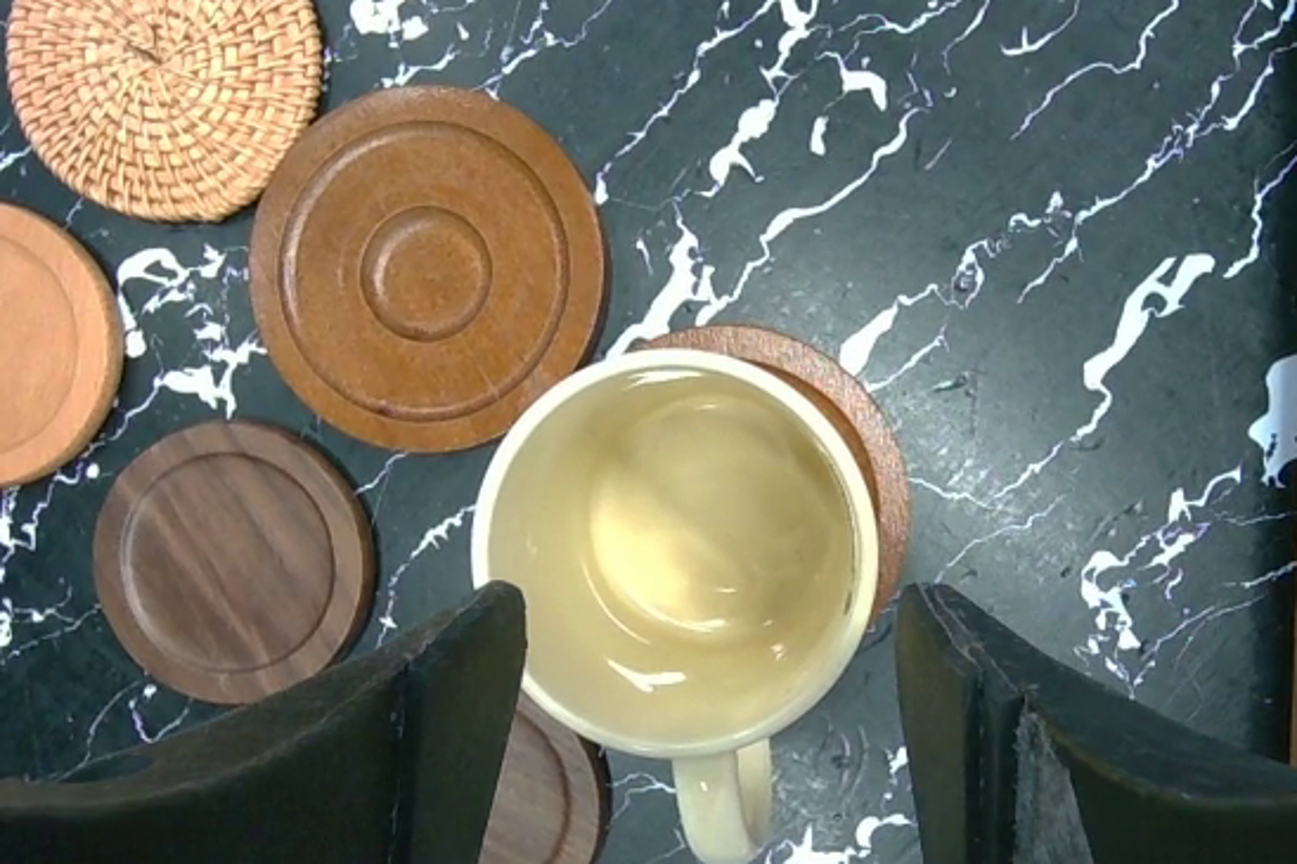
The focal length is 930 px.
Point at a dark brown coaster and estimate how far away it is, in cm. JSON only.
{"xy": [233, 545], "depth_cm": 28.9}
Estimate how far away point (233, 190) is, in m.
0.285
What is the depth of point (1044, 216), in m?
0.277
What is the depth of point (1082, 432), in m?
0.279
